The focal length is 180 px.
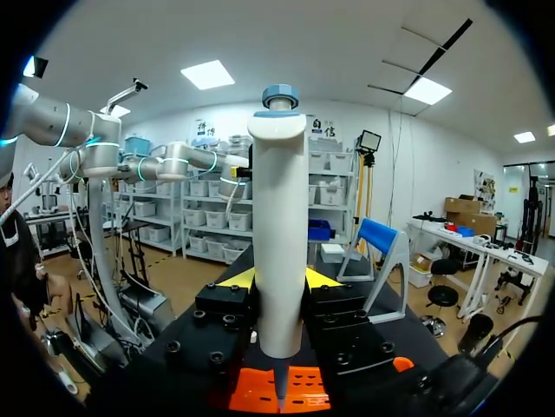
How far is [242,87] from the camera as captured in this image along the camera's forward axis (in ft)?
7.69

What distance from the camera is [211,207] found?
110.43 inches

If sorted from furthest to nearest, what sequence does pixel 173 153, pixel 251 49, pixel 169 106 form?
pixel 169 106
pixel 251 49
pixel 173 153

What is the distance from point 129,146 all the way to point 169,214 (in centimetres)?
162.8

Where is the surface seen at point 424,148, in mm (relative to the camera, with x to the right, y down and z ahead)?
(2564, -985, 2422)

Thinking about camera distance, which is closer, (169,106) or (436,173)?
(436,173)

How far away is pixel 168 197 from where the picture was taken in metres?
2.40

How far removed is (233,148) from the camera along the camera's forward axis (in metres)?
2.28

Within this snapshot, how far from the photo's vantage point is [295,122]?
6.4 cm

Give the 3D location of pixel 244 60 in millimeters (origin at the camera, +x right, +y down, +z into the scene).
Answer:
(-447, -1714, 1674)

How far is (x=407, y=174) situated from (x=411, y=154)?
1.242 ft

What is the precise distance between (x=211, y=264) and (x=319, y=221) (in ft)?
5.58

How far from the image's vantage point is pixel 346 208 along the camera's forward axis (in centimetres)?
212.3

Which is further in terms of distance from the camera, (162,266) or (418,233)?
(418,233)

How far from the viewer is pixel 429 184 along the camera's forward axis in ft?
8.03

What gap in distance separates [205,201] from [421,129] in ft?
13.29

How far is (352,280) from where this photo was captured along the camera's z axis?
0.67 metres

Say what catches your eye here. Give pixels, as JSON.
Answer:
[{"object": "pipette", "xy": [280, 234]}]
